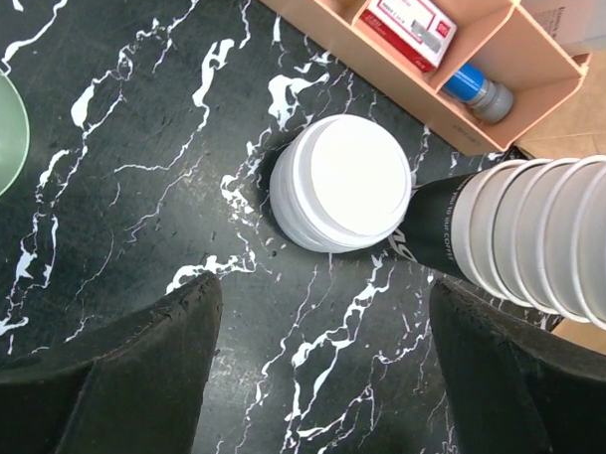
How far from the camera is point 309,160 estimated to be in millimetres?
261

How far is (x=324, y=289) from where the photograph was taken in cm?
33.6

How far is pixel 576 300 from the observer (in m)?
0.191

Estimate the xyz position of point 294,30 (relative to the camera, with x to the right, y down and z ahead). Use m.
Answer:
(-0.006, -0.144, 0.316)

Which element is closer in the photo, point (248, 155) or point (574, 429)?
point (574, 429)

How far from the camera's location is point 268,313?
320mm

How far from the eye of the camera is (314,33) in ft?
1.025

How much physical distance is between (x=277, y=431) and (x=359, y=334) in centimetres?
9.8

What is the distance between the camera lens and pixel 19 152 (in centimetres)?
25.1

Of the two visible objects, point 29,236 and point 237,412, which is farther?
point 237,412

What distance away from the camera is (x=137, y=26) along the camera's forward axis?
0.917ft

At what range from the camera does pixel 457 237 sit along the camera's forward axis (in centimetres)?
25.6

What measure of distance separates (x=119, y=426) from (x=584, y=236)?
0.620 feet

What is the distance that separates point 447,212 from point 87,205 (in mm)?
225

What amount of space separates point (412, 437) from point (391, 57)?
0.319 meters

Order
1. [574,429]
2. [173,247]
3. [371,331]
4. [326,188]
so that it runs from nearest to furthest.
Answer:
[574,429] < [326,188] < [173,247] < [371,331]

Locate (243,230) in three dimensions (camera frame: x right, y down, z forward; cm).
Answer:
(-4.2, 0.3, 31.0)

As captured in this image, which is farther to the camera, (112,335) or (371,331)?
(371,331)

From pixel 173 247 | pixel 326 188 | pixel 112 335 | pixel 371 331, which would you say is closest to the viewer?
pixel 112 335

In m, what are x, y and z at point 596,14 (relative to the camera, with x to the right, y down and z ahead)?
(0.204, -0.148, 0.285)

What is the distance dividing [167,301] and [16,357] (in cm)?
20.7

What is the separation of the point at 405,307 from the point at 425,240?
9.1 cm

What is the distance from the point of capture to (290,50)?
12.43 inches
